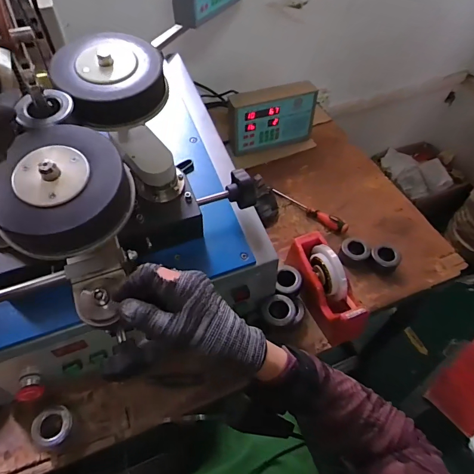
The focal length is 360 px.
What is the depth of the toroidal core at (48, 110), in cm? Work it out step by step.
Edge pixels: (15, 117), (73, 101)
Real size ≈ 6.7 cm
Size in pixels = √((73 − 15)² + (117 − 101)²) = 60 px
Depth = focal length × real size / size in pixels = 360 × 6.7 / 60 = 40.2 cm
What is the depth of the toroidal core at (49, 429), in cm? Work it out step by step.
Edge pixels: (51, 407), (51, 447)
Real size ≈ 6.4 cm
Size in pixels = 447 − 407 = 40 px
Depth = focal length × real size / size in pixels = 360 × 6.4 / 40 = 57.6 cm
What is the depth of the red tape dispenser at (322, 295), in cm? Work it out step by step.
Edge pixels: (297, 237), (355, 339)
Real size ≈ 22.3 cm
Size in pixels = √((355 − 297)² + (339 − 237)²) = 117 px
Depth = focal length × real size / size in pixels = 360 × 22.3 / 117 = 68.6 cm
